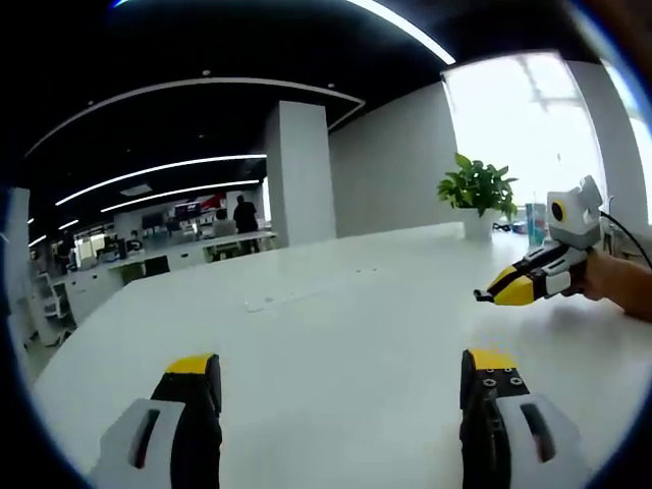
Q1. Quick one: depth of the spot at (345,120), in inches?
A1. It's about 130.4 in away.

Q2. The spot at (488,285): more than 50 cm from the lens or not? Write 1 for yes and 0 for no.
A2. 0

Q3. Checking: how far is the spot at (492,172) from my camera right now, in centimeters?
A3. 65.6 cm, roughly.

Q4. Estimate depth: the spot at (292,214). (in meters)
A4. 2.510 m.

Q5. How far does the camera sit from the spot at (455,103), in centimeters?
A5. Roughly 179.7 cm.

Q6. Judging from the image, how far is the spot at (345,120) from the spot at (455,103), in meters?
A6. About 2.055 m.

